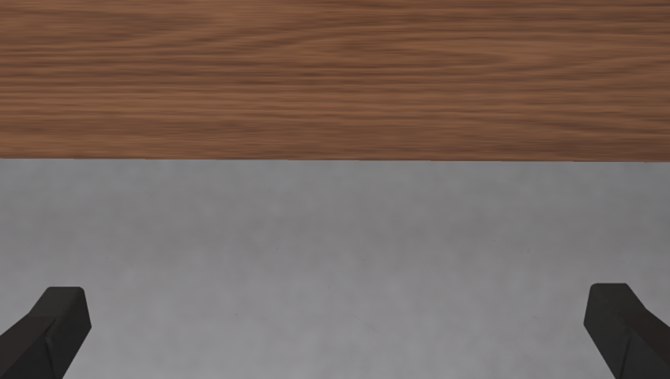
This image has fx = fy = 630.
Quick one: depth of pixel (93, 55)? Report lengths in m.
0.248 meters
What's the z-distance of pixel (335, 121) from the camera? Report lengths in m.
0.258 meters
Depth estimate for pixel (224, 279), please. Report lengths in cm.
83.3 centimeters
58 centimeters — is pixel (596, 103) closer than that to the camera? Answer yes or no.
Yes
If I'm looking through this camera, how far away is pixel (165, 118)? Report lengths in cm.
25.8 centimeters
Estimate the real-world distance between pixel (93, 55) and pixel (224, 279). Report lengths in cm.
61.2 centimeters
